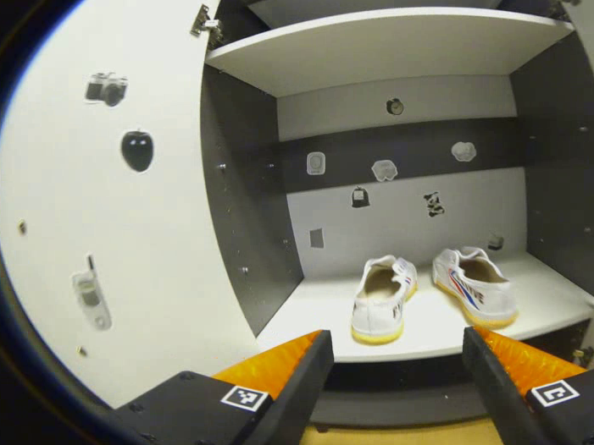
which one closer to camera, point column 524, row 207 or point column 567, row 254? Answer in a sentence.
=> Point column 567, row 254 is closest.
Point column 416, row 138 vs point column 173, row 219: how much deeper into the scene is the first (centimeters)? Tell me briefly.
=> Something like 20.2 centimetres.
i need the depth for point column 302, row 59
In centimeters, please. Tell me briefly.
=> About 35.3 centimetres from the camera.
depth from camera for point column 489, row 399
In centimeters, please. Tell me briefly.
=> Close to 6.9 centimetres.
For the log: distance between point column 302, row 59 and point column 416, row 138 (centimeters)? Tell me briefly.
=> About 27.1 centimetres.
Range to point column 414, row 385 (centimeters)? Tell me briefly.
=> Somewhere near 37.9 centimetres.
